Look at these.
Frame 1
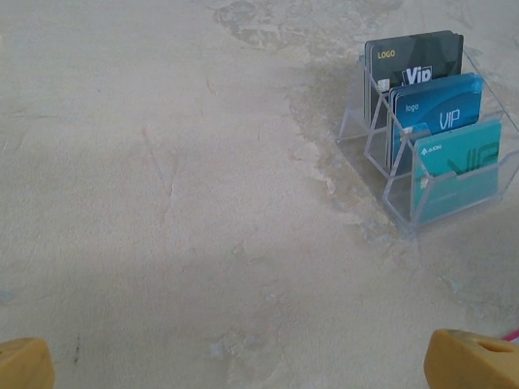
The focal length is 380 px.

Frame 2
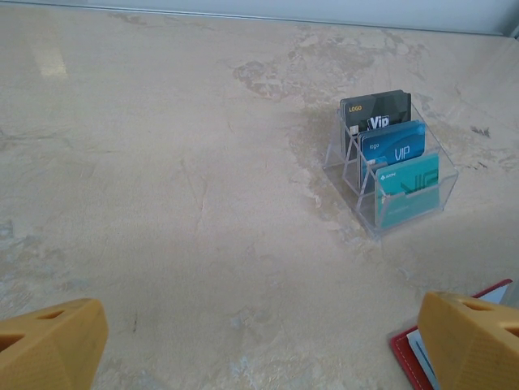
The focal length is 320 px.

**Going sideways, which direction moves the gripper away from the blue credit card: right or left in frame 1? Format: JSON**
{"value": "left"}

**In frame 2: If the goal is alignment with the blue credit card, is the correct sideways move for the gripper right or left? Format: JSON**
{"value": "right"}

